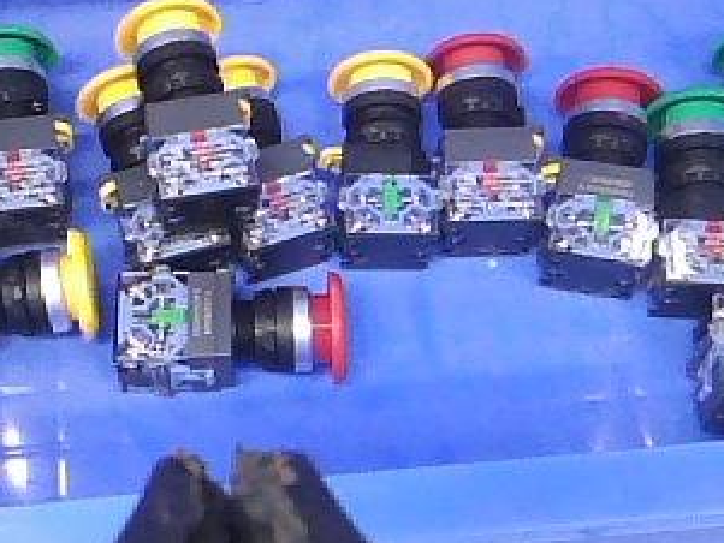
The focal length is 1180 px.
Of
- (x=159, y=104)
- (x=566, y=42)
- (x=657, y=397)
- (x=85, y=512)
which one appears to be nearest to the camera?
(x=85, y=512)

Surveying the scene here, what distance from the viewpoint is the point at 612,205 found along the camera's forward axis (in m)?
0.414

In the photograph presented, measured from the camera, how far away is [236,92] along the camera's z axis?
1.281 ft

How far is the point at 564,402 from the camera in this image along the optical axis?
410 mm

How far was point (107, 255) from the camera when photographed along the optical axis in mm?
415

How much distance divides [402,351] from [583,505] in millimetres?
188

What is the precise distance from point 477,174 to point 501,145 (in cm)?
1.5

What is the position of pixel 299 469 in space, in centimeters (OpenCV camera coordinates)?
(-0.6, 2.0, 11.9)

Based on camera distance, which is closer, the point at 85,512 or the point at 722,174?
the point at 85,512

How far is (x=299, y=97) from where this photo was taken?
1.508 feet

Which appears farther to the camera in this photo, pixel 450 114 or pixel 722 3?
pixel 722 3

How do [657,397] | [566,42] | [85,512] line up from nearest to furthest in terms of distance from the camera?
1. [85,512]
2. [657,397]
3. [566,42]

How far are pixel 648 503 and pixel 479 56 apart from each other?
242 millimetres

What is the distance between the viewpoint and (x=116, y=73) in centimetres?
41.4

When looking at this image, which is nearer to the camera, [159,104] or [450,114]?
[159,104]

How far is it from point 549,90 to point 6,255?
21.7 centimetres

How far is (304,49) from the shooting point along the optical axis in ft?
1.545

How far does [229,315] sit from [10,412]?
0.082 m

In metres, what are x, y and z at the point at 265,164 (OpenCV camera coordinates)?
(-0.034, -0.038, 0.411)

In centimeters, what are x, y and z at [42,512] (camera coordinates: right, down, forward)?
(-6.0, 4.6, 21.9)

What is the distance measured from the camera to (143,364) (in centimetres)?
37.6

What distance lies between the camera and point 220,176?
1.233ft

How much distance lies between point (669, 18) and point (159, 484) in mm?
418
